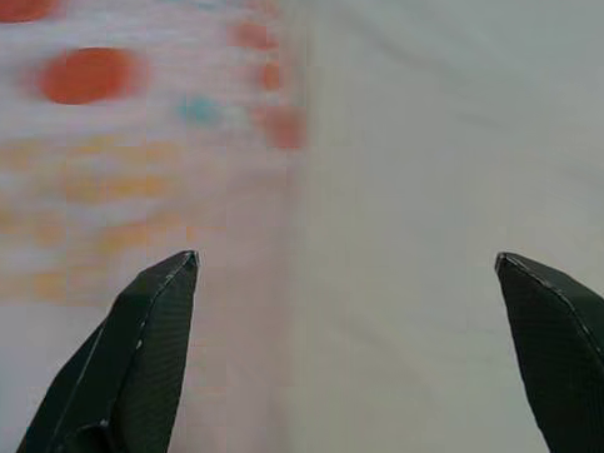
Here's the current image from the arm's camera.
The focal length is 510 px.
How far into the scene is the surface at (322, 188), counting from the camera?
A) 432 millimetres
B) 943 millimetres
A) 432 millimetres
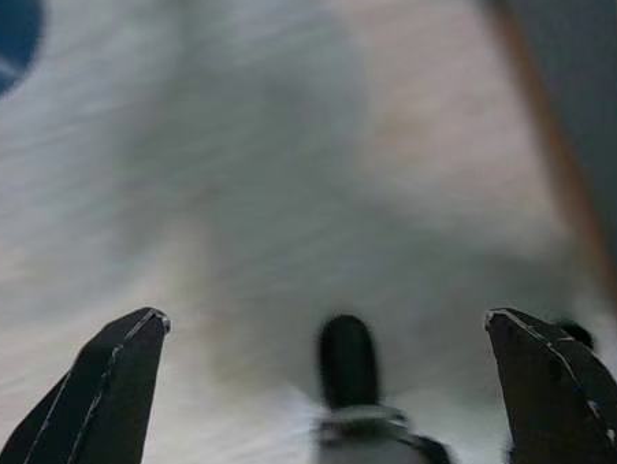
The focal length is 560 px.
How far into the scene is the surface at (289, 407), counting from the camera?
A) 2982 millimetres
B) 657 millimetres
C) 1400 millimetres
B) 657 millimetres
